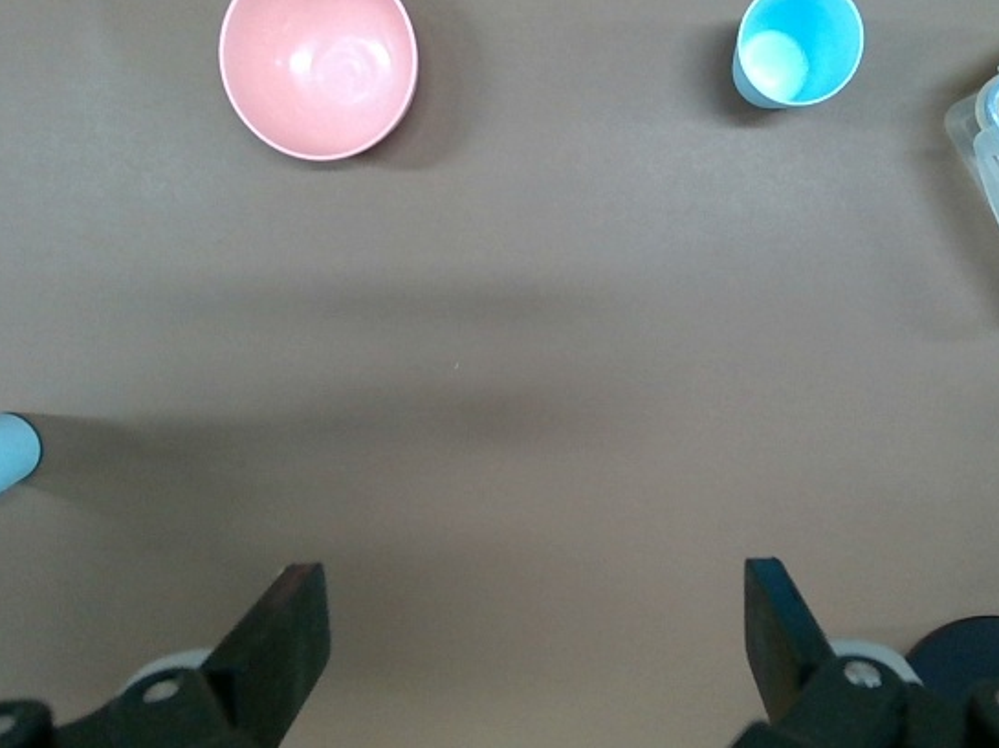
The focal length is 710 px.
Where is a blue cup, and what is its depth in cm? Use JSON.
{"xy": [17, 440], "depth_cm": 54.2}
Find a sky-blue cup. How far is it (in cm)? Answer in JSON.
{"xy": [798, 41], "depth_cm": 50.2}
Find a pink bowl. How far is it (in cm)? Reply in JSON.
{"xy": [318, 50], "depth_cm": 50.3}
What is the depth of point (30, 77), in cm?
52.8
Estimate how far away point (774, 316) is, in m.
0.54
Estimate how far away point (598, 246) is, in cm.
53.1
